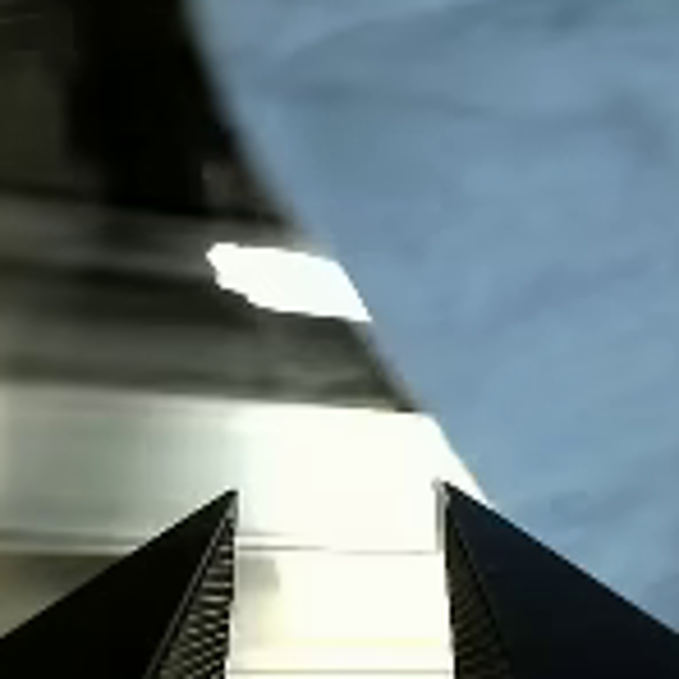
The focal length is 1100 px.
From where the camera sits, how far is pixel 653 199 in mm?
181

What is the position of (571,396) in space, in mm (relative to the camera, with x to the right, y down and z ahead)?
(42, 11, 202)

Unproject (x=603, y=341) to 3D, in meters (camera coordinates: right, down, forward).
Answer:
(0.047, 0.000, 0.197)

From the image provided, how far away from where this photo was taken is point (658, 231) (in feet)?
0.608

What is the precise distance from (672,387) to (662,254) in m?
0.030

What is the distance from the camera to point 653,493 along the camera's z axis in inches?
8.65

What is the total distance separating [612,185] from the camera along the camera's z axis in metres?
0.178

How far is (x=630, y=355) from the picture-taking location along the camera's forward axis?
0.200 m

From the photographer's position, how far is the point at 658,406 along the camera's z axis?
208 mm

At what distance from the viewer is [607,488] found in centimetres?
21.7

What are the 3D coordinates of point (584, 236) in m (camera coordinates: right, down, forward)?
(0.041, -0.017, 0.183)

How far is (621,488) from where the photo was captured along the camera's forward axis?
0.217m

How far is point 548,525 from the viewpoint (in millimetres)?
219
